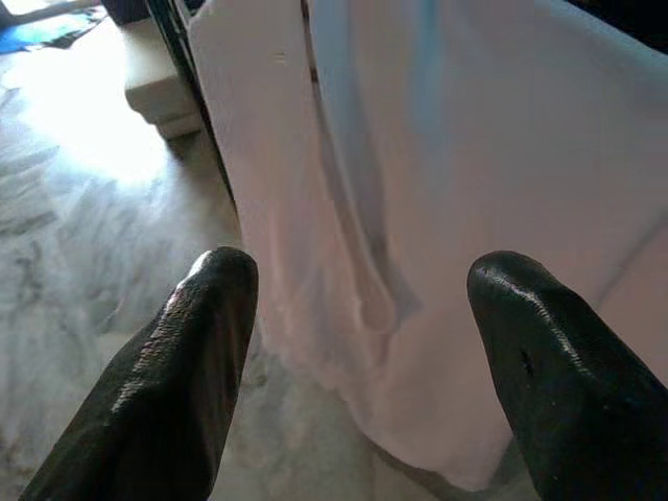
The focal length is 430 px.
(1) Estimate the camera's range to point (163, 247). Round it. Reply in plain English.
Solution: About 1.08 m.
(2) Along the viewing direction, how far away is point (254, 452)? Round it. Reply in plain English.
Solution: That's 0.75 m.
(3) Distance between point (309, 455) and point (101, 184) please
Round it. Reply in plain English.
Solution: ~1.02 m
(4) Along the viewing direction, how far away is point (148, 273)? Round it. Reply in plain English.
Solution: Depth: 1.03 m.
